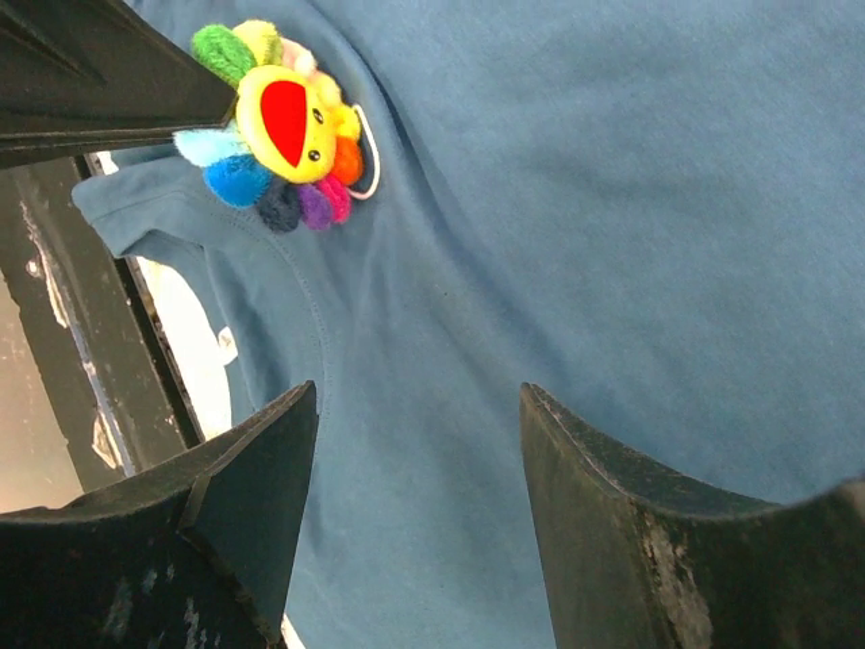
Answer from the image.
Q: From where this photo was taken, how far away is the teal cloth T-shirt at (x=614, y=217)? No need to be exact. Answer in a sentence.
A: The teal cloth T-shirt appears at a camera distance of 163 millimetres.
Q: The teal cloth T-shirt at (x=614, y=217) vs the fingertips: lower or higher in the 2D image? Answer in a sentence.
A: The teal cloth T-shirt at (x=614, y=217) is higher in the 2D image.
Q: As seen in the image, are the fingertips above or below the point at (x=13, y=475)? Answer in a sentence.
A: In the image, the fingertips are above the point at (x=13, y=475).
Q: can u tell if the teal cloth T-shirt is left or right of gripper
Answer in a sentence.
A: The teal cloth T-shirt is positioned to the gripper's right.
